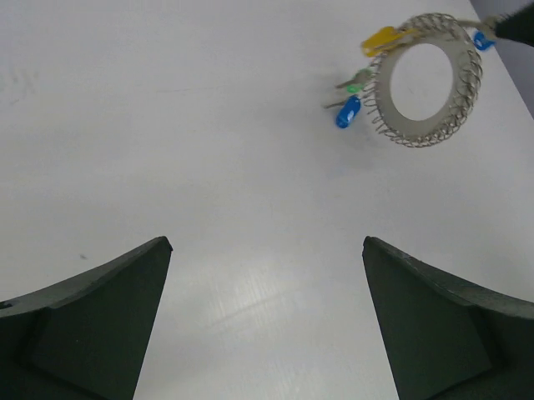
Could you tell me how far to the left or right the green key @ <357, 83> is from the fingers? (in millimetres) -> 128mm right.
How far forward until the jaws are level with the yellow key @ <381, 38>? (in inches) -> Approx. 12.6in.
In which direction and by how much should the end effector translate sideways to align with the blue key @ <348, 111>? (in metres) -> 0.109m right.
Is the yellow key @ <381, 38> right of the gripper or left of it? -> Right.
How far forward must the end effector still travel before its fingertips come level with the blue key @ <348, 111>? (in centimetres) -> Approx. 30.1cm.
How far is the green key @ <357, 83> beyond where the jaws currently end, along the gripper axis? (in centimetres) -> Approx. 35.0cm.
